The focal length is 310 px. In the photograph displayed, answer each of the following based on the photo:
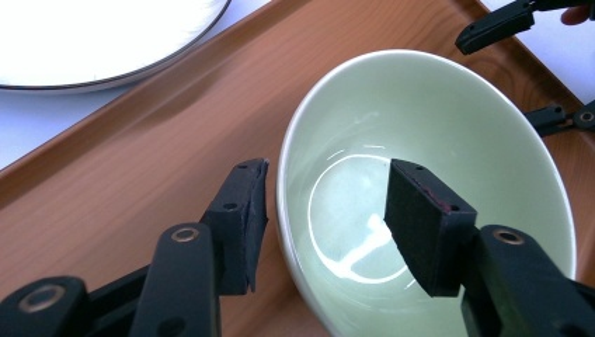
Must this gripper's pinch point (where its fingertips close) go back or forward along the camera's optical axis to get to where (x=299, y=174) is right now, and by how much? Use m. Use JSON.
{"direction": "forward", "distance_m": 0.035}

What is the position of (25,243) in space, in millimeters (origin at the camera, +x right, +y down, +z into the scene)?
(-112, 31, 124)

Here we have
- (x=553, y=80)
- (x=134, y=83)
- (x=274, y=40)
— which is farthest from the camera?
(x=553, y=80)

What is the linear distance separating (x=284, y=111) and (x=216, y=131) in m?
0.040

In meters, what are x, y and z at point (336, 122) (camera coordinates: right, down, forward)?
(0.019, -0.022, 0.147)

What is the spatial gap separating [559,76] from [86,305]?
342mm

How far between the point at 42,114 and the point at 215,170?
0.269 ft

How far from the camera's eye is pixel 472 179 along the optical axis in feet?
0.508

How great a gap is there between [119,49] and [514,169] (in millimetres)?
200

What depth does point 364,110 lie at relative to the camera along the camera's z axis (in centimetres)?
15.1

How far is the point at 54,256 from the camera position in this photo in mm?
126

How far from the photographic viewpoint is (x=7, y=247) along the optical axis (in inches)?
4.82

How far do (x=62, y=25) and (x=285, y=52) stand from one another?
0.115 m

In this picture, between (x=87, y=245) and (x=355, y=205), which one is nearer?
(x=87, y=245)

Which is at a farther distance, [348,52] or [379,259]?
[348,52]

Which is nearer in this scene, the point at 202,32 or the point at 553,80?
the point at 202,32

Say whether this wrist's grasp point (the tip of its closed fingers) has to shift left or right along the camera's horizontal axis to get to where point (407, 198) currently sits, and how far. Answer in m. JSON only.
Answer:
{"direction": "right", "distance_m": 0.023}

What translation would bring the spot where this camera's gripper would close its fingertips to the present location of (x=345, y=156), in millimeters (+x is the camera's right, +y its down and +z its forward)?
(17, -14, 56)

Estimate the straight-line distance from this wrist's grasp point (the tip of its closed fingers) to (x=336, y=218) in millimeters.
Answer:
53

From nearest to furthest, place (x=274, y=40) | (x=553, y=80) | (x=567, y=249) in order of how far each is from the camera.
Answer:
(x=567, y=249) → (x=274, y=40) → (x=553, y=80)

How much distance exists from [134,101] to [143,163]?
0.030 meters

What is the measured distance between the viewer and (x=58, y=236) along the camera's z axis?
12.8cm

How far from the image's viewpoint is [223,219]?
73 millimetres

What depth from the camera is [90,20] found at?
0.154 meters

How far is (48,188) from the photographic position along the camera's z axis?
13.2 centimetres

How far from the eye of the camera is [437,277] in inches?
3.01

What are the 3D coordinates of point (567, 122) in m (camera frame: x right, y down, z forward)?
(0.142, -0.024, 0.159)
